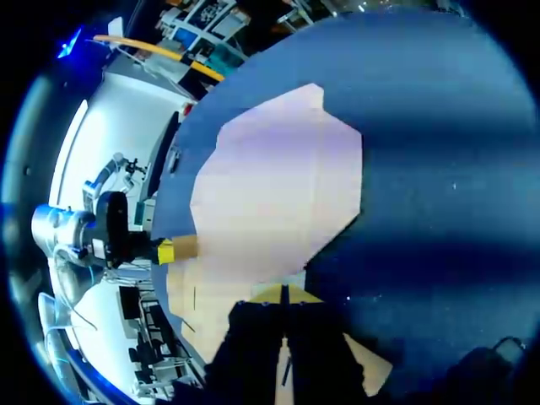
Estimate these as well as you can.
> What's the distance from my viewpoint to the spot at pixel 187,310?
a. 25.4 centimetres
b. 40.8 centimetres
a
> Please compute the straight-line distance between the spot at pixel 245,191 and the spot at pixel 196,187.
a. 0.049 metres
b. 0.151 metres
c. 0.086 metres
b
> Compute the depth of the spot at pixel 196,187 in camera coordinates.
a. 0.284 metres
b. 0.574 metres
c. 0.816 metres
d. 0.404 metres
a
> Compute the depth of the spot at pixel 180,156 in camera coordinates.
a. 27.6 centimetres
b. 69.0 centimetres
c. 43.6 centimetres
c
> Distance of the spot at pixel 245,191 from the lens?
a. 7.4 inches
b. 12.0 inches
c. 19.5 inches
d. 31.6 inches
a
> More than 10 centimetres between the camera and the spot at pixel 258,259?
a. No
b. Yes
b
